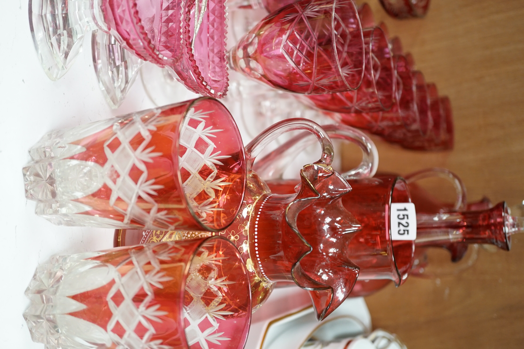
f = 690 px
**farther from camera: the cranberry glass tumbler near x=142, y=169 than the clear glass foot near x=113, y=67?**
no

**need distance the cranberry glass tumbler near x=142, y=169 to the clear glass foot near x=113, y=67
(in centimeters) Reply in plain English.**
The actual distance between the cranberry glass tumbler near x=142, y=169 and the clear glass foot near x=113, y=67 is close to 13.5 centimeters.

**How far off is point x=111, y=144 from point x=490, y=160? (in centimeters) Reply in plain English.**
Taking depth into account, point x=490, y=160 and point x=111, y=144 are 46.6 centimeters apart.

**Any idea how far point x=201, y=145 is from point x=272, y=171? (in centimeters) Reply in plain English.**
As the crow flies, point x=201, y=145 to point x=272, y=171 is 13.6 centimeters.

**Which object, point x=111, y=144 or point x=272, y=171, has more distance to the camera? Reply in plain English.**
Of point x=111, y=144 and point x=272, y=171, the camera is farther from point x=272, y=171.

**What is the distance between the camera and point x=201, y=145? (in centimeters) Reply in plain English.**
The camera is separated from point x=201, y=145 by 49.7 centimeters.

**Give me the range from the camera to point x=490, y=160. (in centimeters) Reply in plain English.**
The photo places point x=490, y=160 at a depth of 75.2 centimeters.

